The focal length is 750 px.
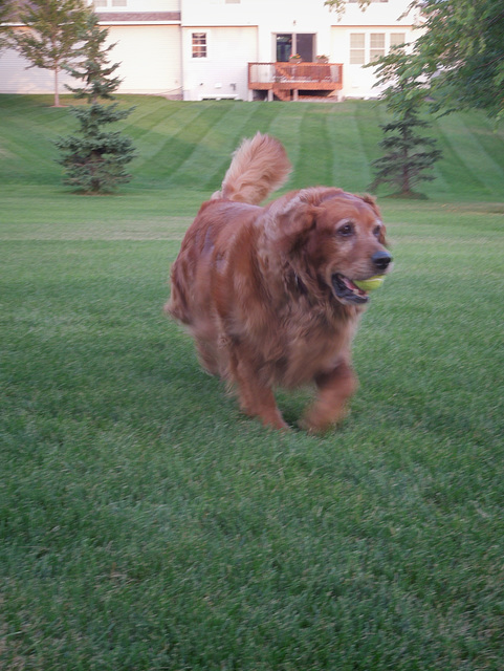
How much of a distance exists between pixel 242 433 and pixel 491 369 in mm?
1991

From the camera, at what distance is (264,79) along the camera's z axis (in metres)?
41.9

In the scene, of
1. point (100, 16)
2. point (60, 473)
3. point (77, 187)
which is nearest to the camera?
point (60, 473)

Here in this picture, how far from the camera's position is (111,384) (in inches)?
175

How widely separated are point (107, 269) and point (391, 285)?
3369 millimetres

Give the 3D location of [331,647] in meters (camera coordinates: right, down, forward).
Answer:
(0.22, 0.86, 2.05)

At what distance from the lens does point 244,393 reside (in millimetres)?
4043

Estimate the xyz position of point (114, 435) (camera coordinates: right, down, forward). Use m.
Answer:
(-0.65, 0.48, 3.55)

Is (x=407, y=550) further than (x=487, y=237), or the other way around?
(x=487, y=237)

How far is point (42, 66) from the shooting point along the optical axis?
38031mm

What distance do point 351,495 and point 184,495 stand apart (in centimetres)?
66

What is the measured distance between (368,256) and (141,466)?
4.57 feet

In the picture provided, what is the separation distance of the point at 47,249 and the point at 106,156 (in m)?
12.5

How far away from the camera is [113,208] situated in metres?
18.4

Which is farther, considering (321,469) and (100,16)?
(100,16)

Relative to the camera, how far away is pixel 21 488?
2893mm

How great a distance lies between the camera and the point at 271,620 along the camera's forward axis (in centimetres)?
215

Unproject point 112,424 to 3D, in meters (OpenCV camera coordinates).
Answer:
(-0.70, 0.44, 3.73)

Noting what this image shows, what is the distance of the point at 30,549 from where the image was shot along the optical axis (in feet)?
8.16

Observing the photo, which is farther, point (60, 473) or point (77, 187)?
point (77, 187)

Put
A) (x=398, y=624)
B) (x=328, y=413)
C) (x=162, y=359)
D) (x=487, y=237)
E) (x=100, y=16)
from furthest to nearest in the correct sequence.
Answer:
(x=100, y=16) > (x=487, y=237) > (x=162, y=359) > (x=328, y=413) > (x=398, y=624)

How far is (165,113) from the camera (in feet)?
123

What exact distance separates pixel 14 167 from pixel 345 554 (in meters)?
28.7
